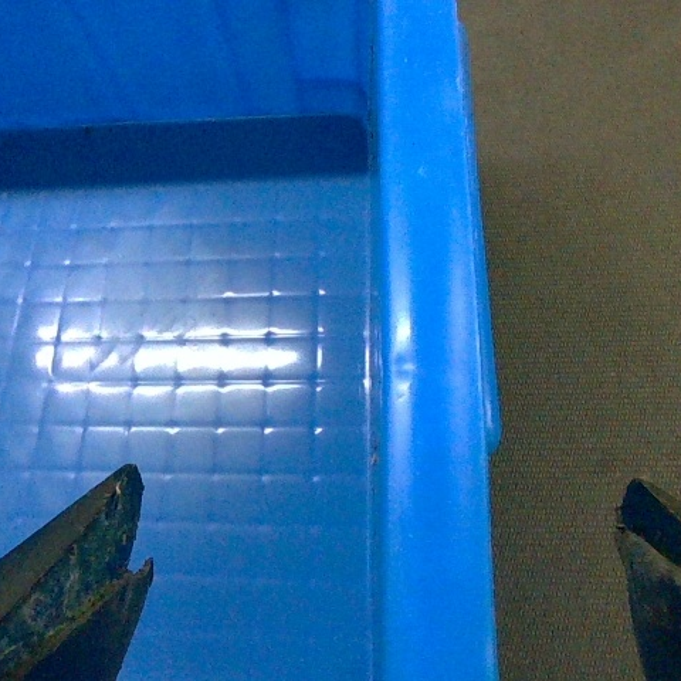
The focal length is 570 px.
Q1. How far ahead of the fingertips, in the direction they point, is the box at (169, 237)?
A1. About 0.199 meters, forward only.

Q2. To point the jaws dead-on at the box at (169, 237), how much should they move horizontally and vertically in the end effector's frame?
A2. Shift 0.088 meters left and 0.024 meters down.

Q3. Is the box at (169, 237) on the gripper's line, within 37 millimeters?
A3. No.

